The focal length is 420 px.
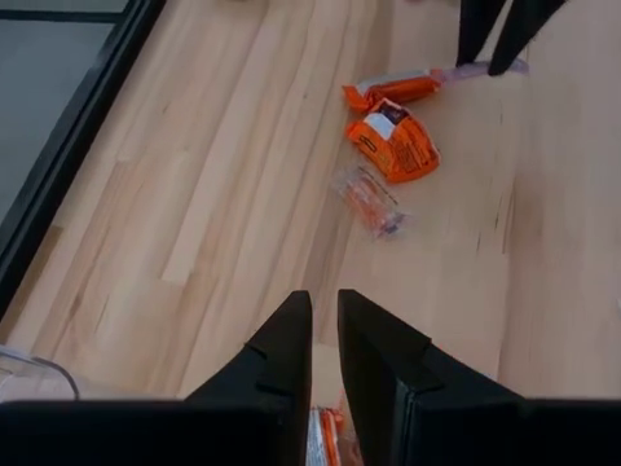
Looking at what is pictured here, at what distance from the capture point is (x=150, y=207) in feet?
1.198

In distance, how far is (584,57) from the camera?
0.365 metres

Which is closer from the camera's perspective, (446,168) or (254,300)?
(254,300)

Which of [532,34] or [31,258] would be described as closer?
[532,34]

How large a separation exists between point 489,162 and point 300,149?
0.500ft

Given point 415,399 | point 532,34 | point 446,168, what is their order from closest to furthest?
point 415,399 < point 532,34 < point 446,168

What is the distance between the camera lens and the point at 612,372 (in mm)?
266

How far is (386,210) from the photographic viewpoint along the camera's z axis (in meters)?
0.327

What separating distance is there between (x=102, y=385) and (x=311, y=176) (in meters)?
0.232

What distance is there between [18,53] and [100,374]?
2.205 m

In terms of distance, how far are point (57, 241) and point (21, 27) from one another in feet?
7.328

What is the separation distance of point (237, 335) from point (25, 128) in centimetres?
183.8

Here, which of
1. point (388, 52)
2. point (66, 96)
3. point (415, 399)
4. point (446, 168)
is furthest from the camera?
point (66, 96)

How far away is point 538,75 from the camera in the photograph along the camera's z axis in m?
0.364

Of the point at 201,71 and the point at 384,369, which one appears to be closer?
the point at 384,369

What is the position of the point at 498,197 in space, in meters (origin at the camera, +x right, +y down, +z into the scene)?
(0.140, -0.027, 0.324)

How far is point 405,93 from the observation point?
1.183ft

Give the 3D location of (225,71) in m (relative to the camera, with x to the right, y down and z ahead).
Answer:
(-0.086, -0.164, 0.421)

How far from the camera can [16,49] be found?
1888mm

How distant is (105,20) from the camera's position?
1872 millimetres

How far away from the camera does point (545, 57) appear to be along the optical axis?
0.371 meters

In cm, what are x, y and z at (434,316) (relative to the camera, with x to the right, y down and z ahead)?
(8.4, 5.7, 29.4)

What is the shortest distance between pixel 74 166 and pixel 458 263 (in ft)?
1.170
